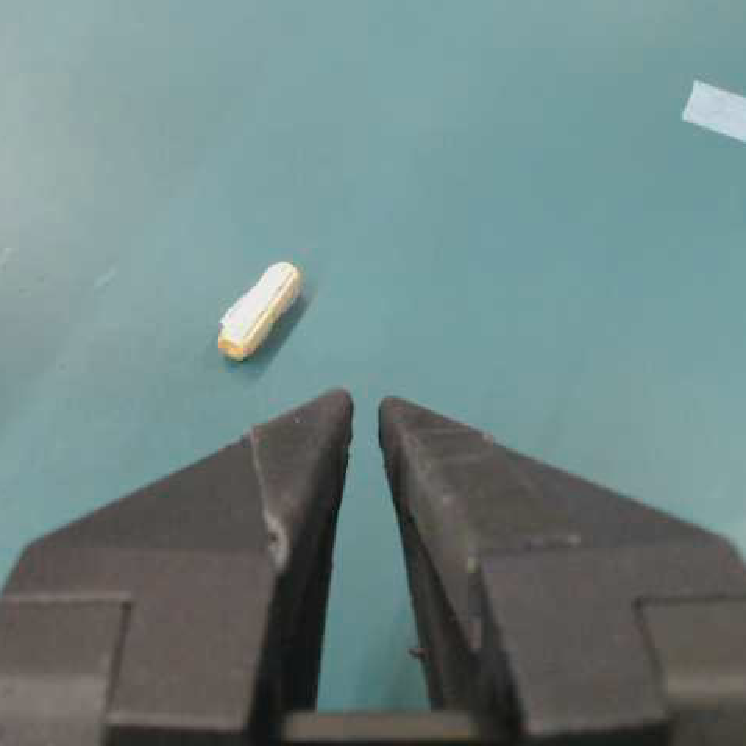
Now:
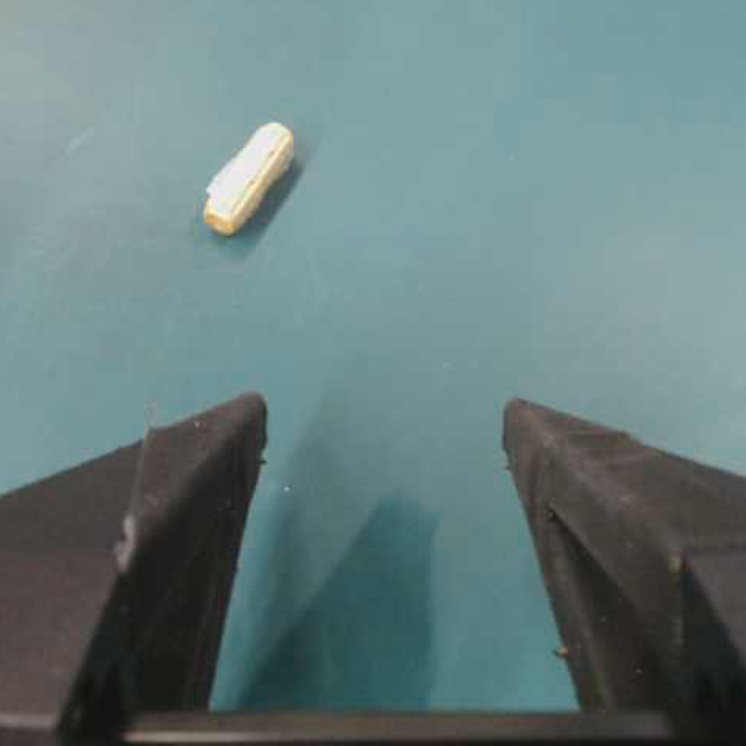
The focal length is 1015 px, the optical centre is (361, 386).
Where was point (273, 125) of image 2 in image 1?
[283, 264]
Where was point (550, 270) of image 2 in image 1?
[536, 394]
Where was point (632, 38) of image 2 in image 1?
[601, 194]
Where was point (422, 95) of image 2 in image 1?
[414, 241]
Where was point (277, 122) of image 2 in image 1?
[286, 261]
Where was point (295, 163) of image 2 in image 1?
[301, 298]
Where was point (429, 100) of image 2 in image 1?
[421, 245]
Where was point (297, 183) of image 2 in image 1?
[302, 316]
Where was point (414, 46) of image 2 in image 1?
[406, 199]
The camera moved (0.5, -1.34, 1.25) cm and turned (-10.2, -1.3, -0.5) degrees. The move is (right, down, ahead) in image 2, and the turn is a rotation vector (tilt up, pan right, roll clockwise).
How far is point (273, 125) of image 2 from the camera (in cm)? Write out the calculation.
Same point in image 1: (283, 264)
Lens distortion: small
Without the rotation = (283, 264) rotated by (10.2, 1.3, 0.5) degrees = (306, 74)
Parallax in y = 74 - 125 = -51 px
Pixels from centre = 74 - 386 = -312 px
Depth = (focal length * move down - pixels from centre * move ahead) / parallax = (1015 * (-1.34) - (-312) * 1.25) / (-51) = (-1360.1 - (-390)) / (-51) = -970.1 / (-51) = 19.0 cm
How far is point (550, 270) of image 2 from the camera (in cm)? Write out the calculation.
Same point in image 1: (536, 394)
Lens distortion: small
Without the rotation = (536, 394) rotated by (10.2, 1.3, 0.5) degrees = (563, 213)
Parallax in y = 213 - 270 = -57 px
Pixels from centre = 213 - 386 = -173 px
Depth = (focal length * move down - pixels from centre * move ahead) / parallax = (1015 * (-1.34) - (-173) * 1.25) / (-57) = (-1360.1 - (-216.25)) / (-57) = -1143.85 / (-57) = 20.1 cm
